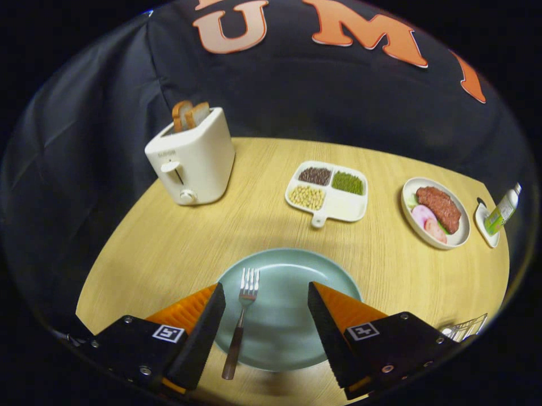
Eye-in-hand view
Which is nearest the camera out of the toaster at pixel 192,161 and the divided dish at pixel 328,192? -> The toaster, by the look of it.
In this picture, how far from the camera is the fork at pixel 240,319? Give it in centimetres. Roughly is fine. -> It's roughly 20 centimetres from the lens.
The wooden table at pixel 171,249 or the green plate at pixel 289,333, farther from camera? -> Farther: the wooden table
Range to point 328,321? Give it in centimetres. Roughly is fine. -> The camera is 8 centimetres from point 328,321.
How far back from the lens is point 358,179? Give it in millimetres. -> Depth: 406 millimetres.
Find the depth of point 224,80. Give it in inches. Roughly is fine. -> That's 21 inches.
